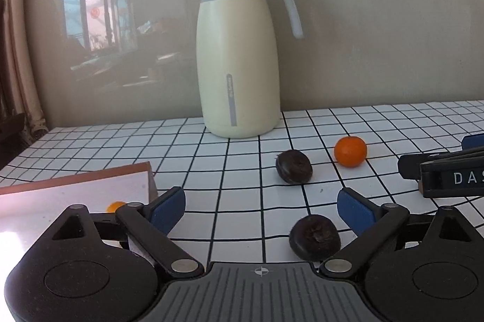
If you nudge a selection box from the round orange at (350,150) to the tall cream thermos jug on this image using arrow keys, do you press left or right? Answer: left
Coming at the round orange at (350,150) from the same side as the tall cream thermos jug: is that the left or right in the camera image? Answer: left
